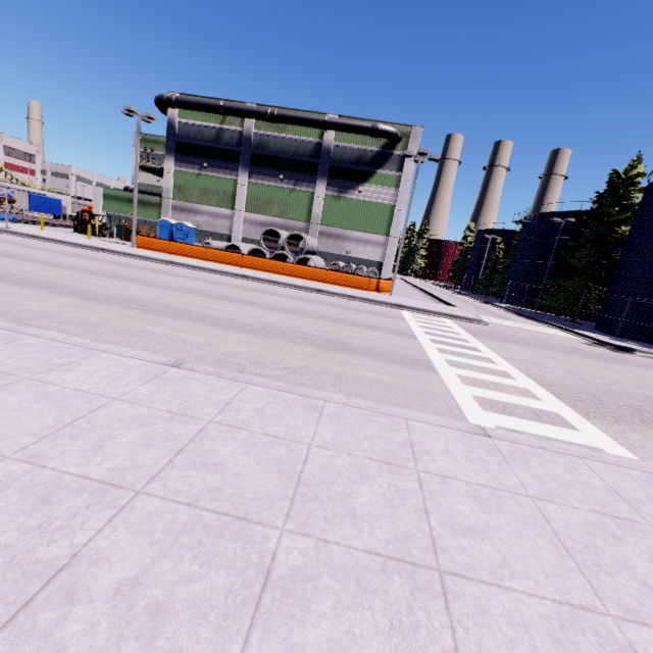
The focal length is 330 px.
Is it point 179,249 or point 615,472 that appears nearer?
point 615,472

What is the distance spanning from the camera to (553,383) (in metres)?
9.45

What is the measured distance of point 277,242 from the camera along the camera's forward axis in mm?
32250

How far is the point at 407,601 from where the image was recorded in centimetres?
224

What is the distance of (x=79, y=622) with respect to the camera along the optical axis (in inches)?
71.0

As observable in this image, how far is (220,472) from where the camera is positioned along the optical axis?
3133mm

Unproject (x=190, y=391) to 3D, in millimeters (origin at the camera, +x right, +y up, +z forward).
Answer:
(-1923, -915, 4609)

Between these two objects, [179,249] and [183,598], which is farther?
[179,249]

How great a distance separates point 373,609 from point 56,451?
3035 mm

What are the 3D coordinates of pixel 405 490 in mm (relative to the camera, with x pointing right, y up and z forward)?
(813, -1683, 3355)

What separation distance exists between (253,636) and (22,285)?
12091mm

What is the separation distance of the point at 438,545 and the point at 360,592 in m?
0.87

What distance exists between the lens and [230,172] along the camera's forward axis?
33.2 m

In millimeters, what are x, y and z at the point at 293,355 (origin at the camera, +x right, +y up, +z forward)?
(-790, -693, 7777)

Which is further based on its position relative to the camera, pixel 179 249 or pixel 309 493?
pixel 179 249

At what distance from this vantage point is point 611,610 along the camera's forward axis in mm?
2439

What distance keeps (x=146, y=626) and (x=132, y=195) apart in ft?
137

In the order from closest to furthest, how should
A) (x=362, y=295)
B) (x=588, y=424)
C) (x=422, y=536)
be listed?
1. (x=422, y=536)
2. (x=588, y=424)
3. (x=362, y=295)

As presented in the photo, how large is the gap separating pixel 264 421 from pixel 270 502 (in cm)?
136

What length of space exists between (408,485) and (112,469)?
2.86m

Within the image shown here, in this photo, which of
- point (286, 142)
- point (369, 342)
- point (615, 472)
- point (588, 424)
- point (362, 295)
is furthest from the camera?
point (286, 142)

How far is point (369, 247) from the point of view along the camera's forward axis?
3281 cm

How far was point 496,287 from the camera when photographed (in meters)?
57.5
